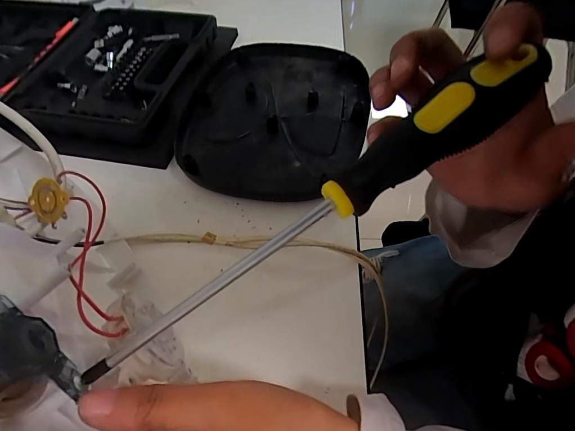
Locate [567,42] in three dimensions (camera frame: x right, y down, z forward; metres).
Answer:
(0.845, -0.522, 1.008)

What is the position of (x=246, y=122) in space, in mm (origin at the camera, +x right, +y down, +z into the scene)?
(-44, -100, 359)

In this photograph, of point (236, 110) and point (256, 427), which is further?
point (236, 110)

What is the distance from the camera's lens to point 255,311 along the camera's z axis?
0.823 feet

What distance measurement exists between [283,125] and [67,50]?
0.915 ft

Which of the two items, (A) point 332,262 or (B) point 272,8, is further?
(B) point 272,8

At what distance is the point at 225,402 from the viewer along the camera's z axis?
5.37 inches

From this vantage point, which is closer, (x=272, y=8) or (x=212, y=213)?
(x=212, y=213)

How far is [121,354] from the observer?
0.133 meters

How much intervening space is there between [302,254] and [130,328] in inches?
5.57

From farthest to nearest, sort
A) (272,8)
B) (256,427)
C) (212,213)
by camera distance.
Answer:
(272,8), (212,213), (256,427)

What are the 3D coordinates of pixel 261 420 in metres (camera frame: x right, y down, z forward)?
(-0.010, 0.082, 0.133)

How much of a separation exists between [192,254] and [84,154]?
0.568 ft

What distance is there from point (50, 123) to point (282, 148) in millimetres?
232

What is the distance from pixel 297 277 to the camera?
0.876ft

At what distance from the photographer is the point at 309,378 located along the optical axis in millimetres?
227

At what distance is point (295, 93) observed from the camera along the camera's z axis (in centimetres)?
38.2

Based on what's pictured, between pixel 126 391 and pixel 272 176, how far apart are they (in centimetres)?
21.6

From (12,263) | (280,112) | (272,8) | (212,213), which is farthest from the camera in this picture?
(272,8)

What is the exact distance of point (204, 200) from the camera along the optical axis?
12.23 inches

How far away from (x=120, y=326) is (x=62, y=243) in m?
0.094

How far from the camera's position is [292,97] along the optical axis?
383 millimetres

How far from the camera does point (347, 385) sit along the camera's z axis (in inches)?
8.78
